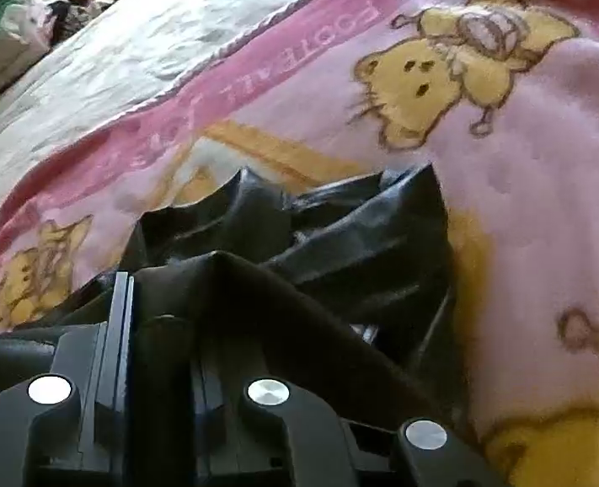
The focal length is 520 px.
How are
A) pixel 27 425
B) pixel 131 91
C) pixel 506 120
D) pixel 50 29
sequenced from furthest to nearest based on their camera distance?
pixel 50 29
pixel 131 91
pixel 506 120
pixel 27 425

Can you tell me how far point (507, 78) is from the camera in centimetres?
38.0

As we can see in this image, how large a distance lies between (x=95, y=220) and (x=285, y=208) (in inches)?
13.24

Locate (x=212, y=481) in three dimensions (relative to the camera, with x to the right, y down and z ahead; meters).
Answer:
(-0.010, 0.034, 0.068)

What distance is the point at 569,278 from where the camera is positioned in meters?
0.27

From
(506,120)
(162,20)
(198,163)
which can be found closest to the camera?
(506,120)

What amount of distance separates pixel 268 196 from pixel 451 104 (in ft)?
0.56

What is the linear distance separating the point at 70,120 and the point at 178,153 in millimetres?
552

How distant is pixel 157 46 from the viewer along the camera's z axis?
3.289 ft

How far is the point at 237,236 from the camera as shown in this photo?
40.9 cm

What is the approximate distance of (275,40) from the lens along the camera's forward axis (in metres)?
0.66

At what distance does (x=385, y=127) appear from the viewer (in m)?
0.43

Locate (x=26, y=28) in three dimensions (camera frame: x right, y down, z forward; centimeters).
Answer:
(-107.8, -86.6, 174.1)

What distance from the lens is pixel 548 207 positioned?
300mm

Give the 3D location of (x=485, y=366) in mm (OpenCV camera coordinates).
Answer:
(106, 70, 271)

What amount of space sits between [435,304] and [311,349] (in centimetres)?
16.5

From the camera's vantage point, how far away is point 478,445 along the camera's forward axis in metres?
0.25

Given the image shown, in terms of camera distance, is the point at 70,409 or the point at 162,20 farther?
the point at 162,20

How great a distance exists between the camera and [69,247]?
625mm

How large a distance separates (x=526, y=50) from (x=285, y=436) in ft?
1.32

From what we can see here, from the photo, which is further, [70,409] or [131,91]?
[131,91]

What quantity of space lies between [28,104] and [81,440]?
1627mm

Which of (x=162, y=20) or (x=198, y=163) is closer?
(x=198, y=163)
